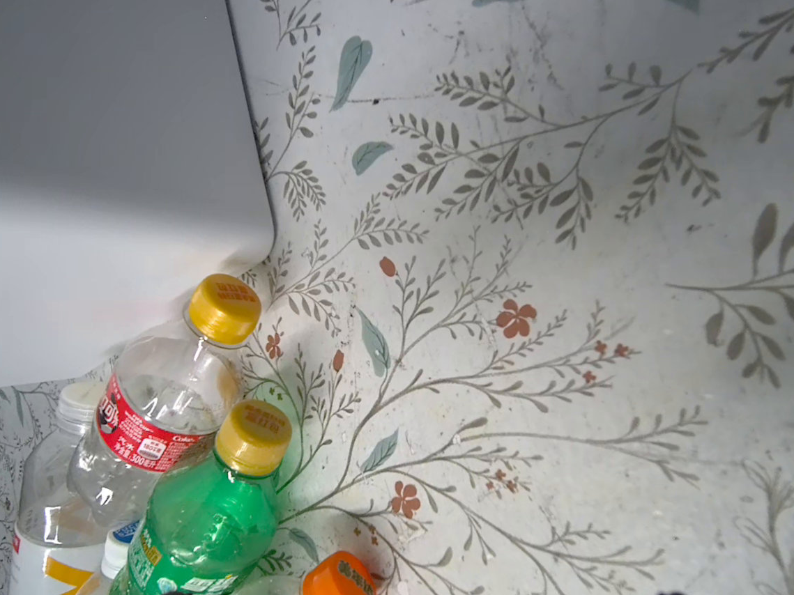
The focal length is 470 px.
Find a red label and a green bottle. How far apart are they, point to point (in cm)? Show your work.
Red label: pixel (139, 441), depth ≈ 22.7 cm
Green bottle: pixel (208, 528), depth ≈ 20.9 cm
Offset across the image ≈ 5.3 cm
Depth offset = 22.7 - 20.9 = 1.8 cm
Distance = sqrt(offset across the image^2 + depth offset^2) = sqrt(5.3^2 + 1.8^2) = 5.6 cm
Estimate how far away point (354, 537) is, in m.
0.227
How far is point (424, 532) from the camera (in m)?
0.204
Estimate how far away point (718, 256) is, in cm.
13.9
